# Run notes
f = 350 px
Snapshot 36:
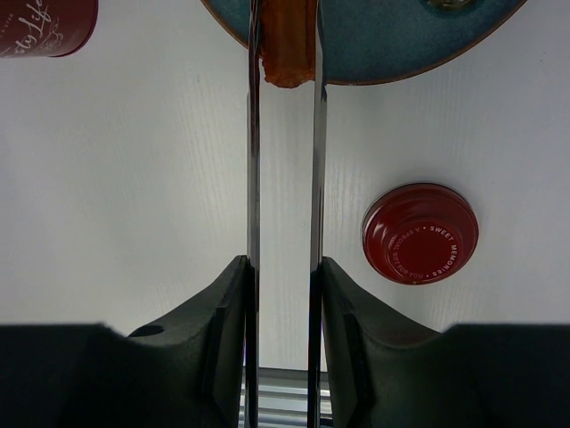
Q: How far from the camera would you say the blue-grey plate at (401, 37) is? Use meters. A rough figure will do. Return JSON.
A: {"value_m": 0.20}
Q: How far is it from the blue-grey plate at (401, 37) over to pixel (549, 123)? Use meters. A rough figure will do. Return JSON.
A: {"value_m": 0.12}
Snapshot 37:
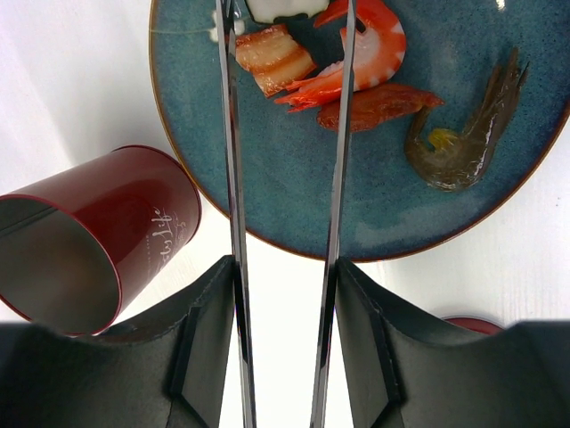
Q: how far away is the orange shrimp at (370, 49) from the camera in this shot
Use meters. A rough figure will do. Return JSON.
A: {"value_m": 0.18}
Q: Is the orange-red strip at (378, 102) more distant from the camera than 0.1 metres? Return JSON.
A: {"value": true}
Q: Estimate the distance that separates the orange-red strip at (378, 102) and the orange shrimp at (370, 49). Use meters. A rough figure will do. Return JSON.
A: {"value_m": 0.03}
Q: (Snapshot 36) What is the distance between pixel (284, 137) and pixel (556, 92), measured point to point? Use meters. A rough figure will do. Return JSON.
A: {"value_m": 0.18}
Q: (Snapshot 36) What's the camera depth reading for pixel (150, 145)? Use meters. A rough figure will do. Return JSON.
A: {"value_m": 0.27}
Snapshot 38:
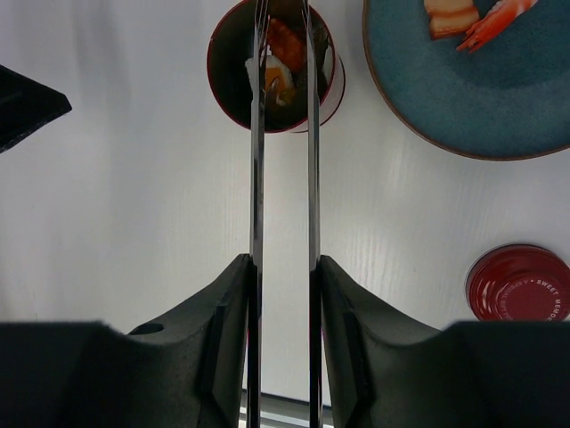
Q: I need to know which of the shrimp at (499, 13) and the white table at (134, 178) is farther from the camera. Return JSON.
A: {"value": "white table"}
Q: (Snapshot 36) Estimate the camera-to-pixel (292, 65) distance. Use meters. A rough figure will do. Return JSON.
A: {"value_m": 0.14}
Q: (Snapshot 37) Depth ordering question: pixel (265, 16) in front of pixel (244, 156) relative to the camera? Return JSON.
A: {"value": true}
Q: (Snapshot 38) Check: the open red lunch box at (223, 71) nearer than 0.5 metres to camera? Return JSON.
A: {"value": true}
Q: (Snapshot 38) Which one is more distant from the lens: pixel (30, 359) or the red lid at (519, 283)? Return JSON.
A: {"value": "red lid at (519, 283)"}
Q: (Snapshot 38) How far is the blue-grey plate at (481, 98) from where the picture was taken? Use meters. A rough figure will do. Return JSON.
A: {"value_m": 0.27}
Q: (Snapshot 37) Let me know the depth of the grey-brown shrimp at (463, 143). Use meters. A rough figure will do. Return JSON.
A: {"value_m": 0.18}
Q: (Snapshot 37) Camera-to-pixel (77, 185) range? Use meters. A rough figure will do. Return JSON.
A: {"value_m": 0.18}
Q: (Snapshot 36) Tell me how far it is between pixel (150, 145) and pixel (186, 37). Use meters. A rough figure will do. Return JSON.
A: {"value_m": 0.09}
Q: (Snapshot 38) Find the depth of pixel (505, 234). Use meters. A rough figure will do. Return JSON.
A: {"value_m": 0.30}
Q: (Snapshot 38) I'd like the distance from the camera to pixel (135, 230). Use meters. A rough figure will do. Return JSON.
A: {"value_m": 0.39}
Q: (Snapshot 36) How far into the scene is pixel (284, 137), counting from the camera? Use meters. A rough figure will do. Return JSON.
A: {"value_m": 0.25}
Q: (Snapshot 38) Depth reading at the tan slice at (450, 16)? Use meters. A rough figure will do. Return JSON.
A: {"value_m": 0.26}
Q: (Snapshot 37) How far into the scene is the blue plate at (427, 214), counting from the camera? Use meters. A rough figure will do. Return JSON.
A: {"value_m": 0.20}
